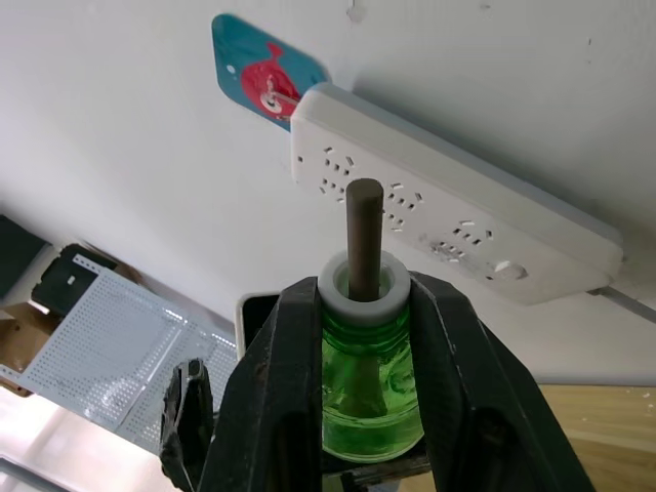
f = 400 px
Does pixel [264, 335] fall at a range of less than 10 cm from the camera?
yes
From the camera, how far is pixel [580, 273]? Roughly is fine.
19 cm
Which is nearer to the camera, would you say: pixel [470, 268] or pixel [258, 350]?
pixel [258, 350]
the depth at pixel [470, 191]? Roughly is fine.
19 cm
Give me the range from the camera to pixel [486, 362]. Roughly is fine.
6 cm
